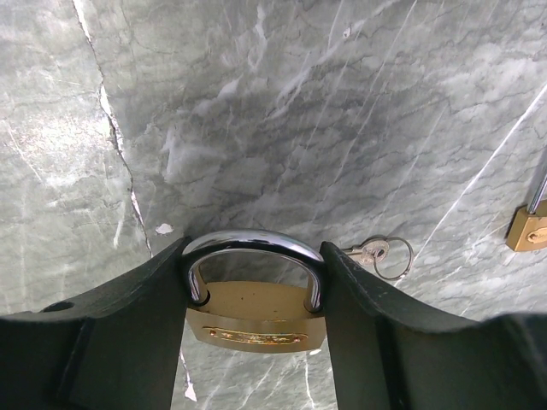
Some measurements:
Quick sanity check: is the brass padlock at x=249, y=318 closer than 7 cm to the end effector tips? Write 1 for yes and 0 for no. 1
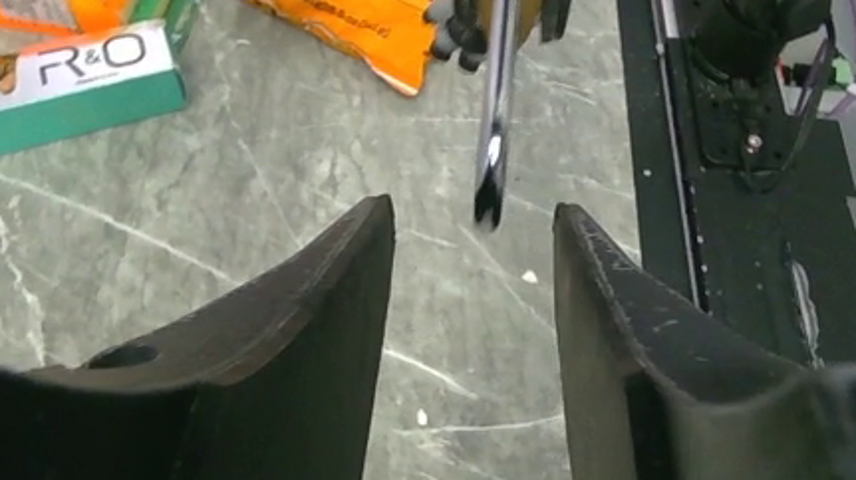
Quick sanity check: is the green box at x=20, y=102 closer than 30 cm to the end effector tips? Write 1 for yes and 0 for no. 0
